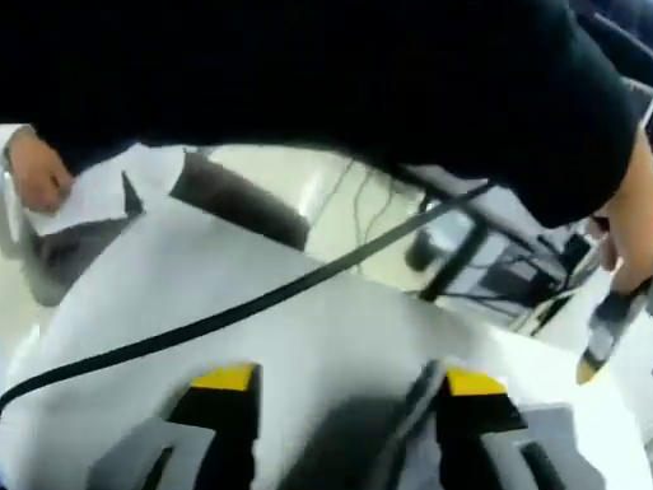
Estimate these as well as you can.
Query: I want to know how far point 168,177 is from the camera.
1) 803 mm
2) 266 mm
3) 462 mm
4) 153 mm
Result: 3
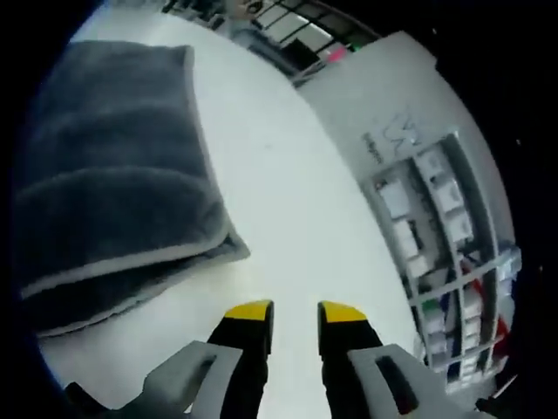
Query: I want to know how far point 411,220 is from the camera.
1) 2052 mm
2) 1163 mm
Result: 1
